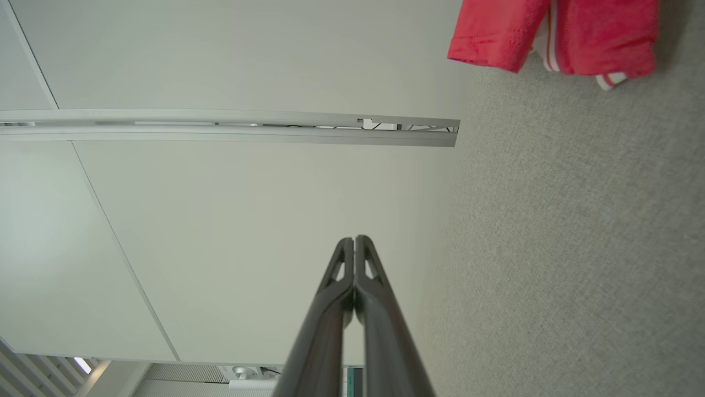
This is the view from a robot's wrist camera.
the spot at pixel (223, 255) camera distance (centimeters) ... 83.1
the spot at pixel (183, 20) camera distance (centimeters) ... 55.0
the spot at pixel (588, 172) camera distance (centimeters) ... 15.6
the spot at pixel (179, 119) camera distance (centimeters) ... 64.2
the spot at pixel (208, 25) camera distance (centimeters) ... 55.8
